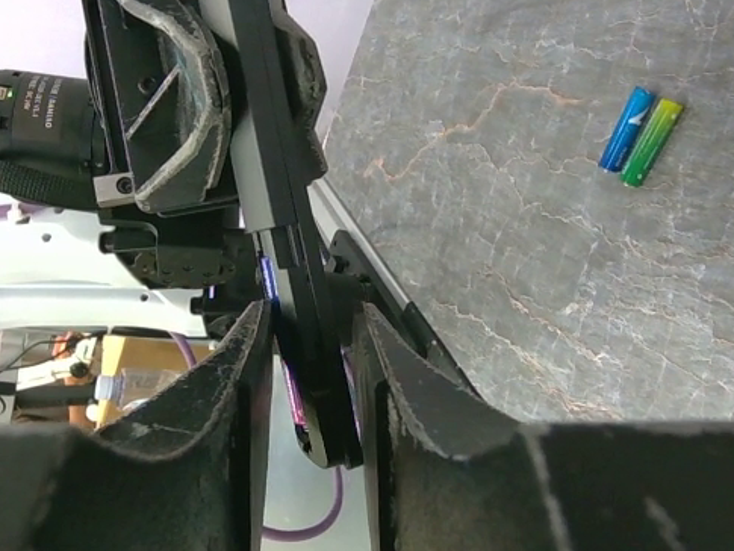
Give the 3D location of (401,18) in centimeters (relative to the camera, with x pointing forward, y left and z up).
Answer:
(55.5, -3.3, 24.5)

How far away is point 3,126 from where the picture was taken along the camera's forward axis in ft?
0.812

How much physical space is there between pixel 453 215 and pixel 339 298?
0.364ft

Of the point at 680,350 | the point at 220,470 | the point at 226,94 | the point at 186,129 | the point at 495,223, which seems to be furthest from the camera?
the point at 495,223

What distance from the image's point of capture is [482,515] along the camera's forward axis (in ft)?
0.172

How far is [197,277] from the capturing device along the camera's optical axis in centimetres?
34.0

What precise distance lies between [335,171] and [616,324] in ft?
1.308

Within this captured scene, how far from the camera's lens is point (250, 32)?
119 mm

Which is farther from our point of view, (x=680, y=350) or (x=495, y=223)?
(x=495, y=223)

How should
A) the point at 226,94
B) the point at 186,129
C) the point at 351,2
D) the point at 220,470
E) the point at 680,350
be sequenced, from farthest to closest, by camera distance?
the point at 351,2, the point at 680,350, the point at 186,129, the point at 226,94, the point at 220,470

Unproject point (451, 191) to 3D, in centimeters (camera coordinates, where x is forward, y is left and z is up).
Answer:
(44.3, -6.2, 6.3)

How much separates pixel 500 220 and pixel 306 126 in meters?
0.275

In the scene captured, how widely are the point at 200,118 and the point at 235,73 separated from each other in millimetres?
12

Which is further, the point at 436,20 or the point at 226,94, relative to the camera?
the point at 436,20

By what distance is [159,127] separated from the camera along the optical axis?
177 mm

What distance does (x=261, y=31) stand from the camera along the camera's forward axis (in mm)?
119

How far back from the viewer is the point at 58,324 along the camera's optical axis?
0.415 metres

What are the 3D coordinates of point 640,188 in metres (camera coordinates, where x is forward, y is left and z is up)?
(0.301, -0.135, 0.044)

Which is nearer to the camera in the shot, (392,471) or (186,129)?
(392,471)

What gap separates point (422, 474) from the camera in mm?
62

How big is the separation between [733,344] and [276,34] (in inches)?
8.98

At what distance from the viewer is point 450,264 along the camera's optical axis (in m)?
0.433

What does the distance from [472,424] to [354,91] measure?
0.587 metres
